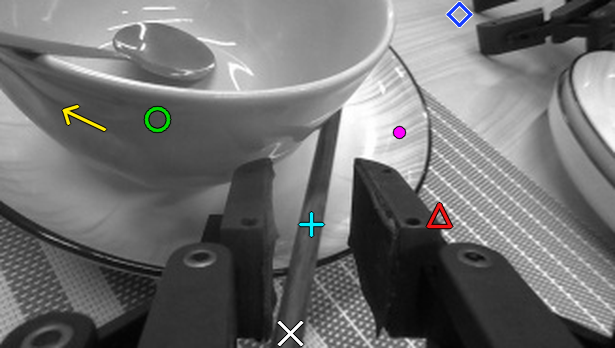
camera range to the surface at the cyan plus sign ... 10cm
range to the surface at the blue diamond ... 34cm
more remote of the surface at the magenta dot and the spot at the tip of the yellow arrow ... the surface at the magenta dot
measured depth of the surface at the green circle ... 8cm
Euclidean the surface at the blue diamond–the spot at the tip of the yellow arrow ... 33cm
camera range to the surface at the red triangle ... 18cm
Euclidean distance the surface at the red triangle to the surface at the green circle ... 14cm
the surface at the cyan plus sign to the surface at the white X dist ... 3cm
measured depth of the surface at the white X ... 7cm
